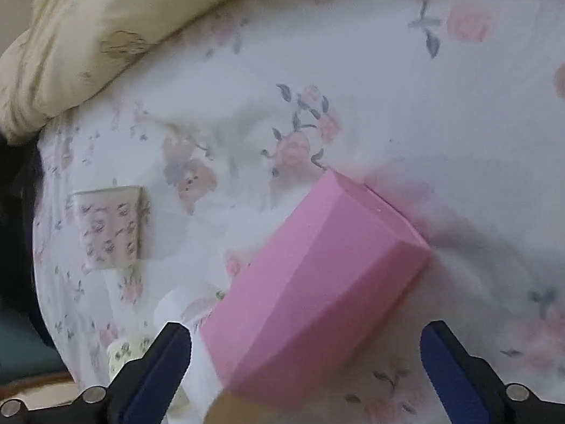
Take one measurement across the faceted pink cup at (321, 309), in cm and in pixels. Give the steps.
Real size ≈ 5.8 cm
Opposite edges: (256, 253), (361, 344)
Size in the image = √((361 - 256)² + (344 - 253)²) = 139 px
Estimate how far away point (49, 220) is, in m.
0.464
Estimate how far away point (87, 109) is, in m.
0.363
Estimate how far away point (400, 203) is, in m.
0.139
